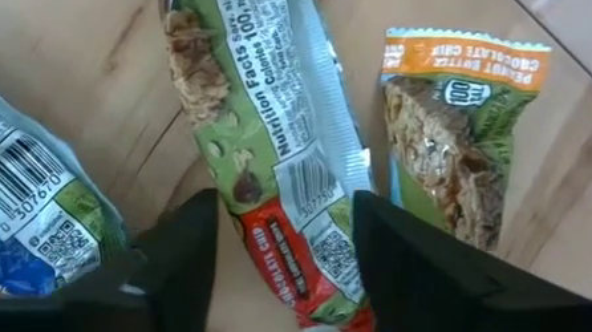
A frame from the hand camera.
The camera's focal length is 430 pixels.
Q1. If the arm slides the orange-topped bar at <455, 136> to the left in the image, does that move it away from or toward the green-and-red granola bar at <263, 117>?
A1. Toward

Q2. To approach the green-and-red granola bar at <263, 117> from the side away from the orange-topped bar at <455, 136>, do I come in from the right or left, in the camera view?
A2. Left

